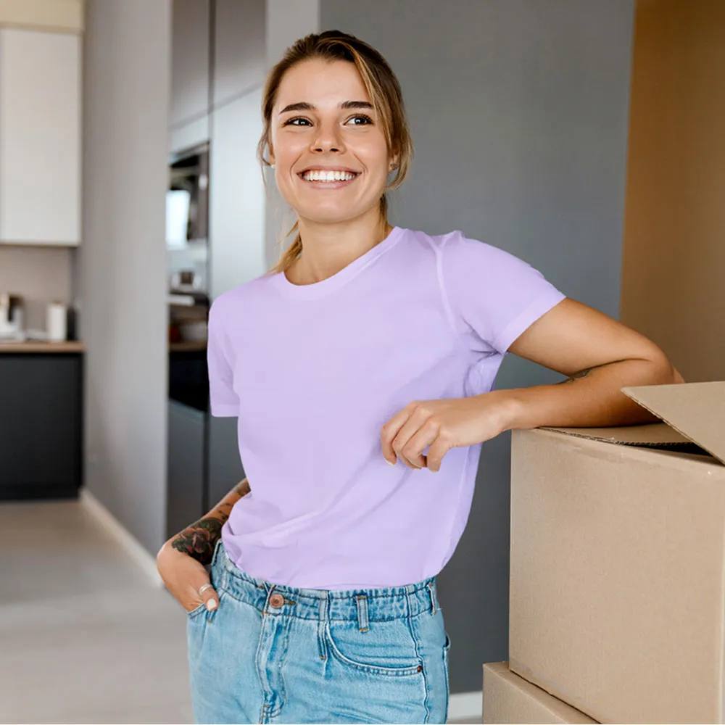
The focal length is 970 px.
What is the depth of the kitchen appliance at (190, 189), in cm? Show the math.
Opposite edges: (186, 150), (185, 245)
Real span ≈ 34.4 cm
Span in pixels = √((186 − 185)² + (245 − 150)²) = 95 px
Distance from the camera = focal length × real span / span in pixels = 970 × 34.4 / 95 = 351.2 cm
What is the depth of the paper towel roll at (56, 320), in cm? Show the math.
Opposite edges: (55, 302), (55, 342)
Real span ≈ 22.6 cm
Span in pixels = 342 − 302 = 40 px
Distance from the camera = focal length × real span / span in pixels = 970 × 22.6 / 40 = 548.0 cm
